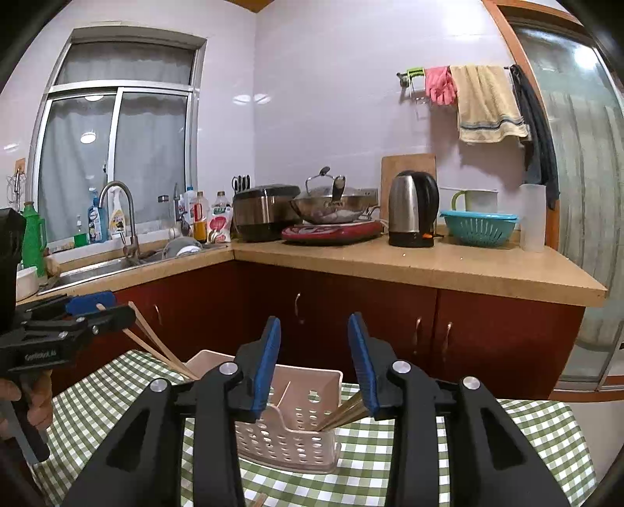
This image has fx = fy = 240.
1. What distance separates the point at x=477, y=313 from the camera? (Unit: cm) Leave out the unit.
39.9
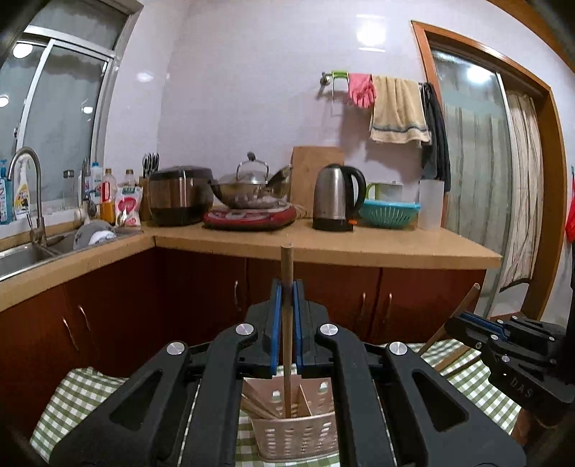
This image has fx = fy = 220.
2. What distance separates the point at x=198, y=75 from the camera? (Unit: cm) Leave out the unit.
109.0
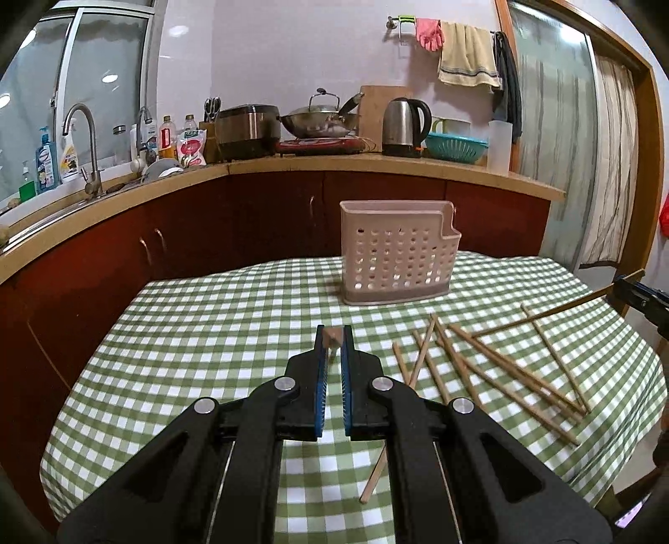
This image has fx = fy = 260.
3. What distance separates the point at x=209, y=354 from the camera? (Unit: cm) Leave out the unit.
28.8
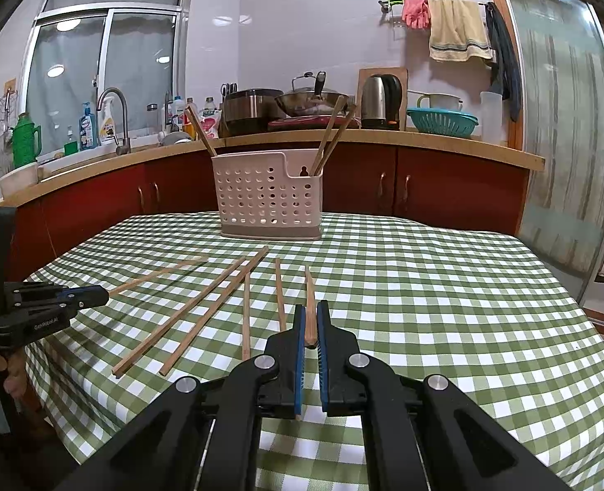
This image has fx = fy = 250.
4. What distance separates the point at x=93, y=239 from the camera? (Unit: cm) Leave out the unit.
48.2
